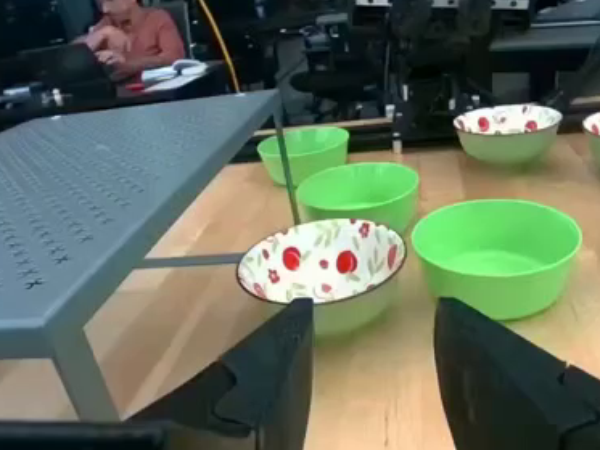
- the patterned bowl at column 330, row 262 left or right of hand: left
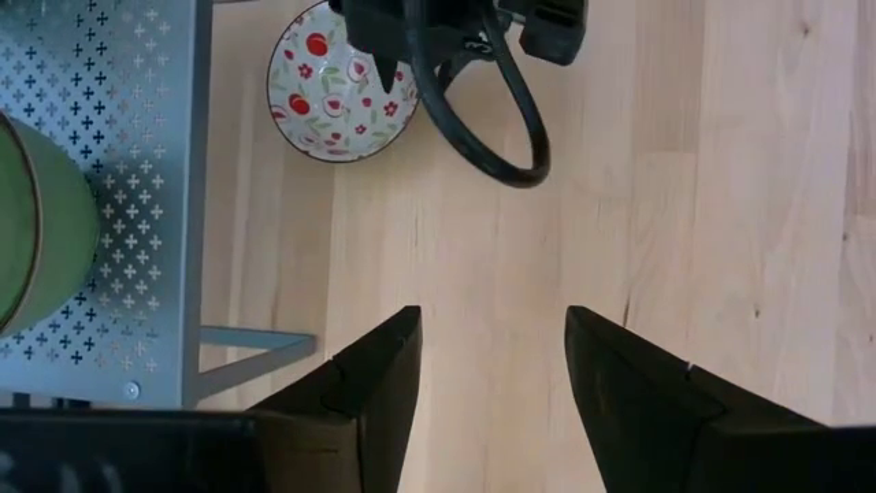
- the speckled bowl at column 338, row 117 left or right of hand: left
